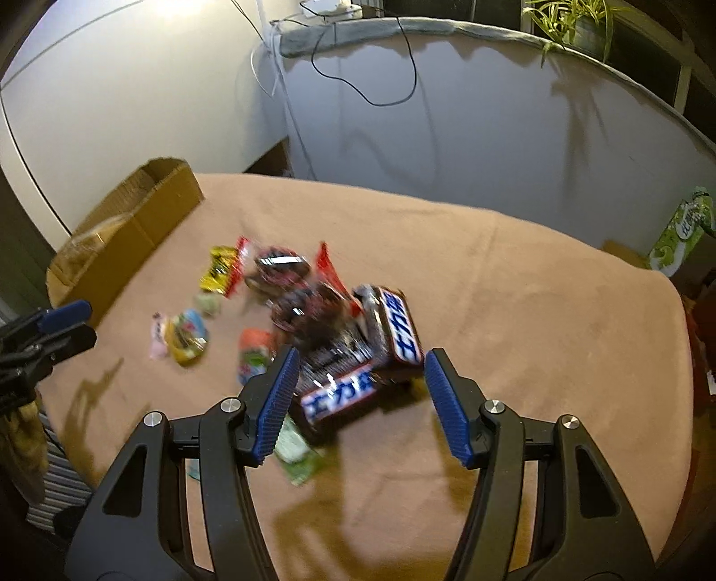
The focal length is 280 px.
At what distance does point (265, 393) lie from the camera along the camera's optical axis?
84 millimetres

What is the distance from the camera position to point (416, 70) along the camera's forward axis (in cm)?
45.2

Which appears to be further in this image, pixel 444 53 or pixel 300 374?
pixel 444 53

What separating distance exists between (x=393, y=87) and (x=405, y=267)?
1.690 feet

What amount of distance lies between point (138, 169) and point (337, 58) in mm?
485

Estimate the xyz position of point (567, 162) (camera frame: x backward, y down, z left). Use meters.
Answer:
(-0.447, -0.269, -0.468)

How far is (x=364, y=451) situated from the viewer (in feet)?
0.459

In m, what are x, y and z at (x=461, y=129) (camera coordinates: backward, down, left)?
(-0.524, -0.343, -0.228)

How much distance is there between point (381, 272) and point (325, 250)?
47 mm

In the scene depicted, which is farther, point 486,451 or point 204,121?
point 204,121

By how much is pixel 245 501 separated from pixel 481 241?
23.9 centimetres

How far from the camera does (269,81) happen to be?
553mm

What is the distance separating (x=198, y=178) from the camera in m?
0.362

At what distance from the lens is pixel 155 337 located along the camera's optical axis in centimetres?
19.9

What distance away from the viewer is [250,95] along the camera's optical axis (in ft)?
1.737

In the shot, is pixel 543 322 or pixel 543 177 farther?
pixel 543 177

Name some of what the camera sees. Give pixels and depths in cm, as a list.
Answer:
- dark chocolate bars (358, 353): 16.4 cm

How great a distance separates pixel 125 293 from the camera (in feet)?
0.775
